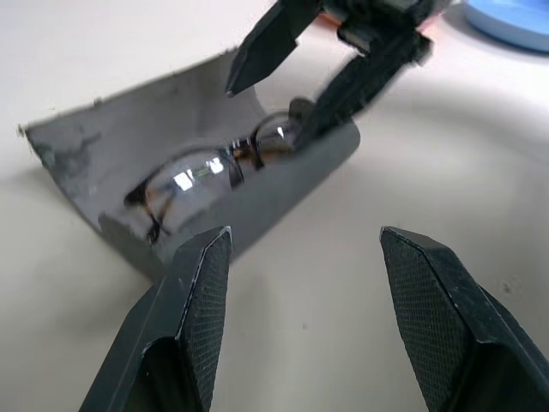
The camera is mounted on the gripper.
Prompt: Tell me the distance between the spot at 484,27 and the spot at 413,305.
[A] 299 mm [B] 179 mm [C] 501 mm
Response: [C] 501 mm

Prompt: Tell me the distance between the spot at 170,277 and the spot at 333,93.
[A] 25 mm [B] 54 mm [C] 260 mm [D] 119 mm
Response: [D] 119 mm

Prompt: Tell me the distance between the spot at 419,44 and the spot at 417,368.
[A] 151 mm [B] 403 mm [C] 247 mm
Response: [A] 151 mm

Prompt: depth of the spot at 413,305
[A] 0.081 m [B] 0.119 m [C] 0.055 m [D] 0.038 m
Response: [A] 0.081 m

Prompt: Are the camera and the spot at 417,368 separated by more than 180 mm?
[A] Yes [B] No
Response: [B] No

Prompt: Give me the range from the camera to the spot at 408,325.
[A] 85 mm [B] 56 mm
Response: [A] 85 mm

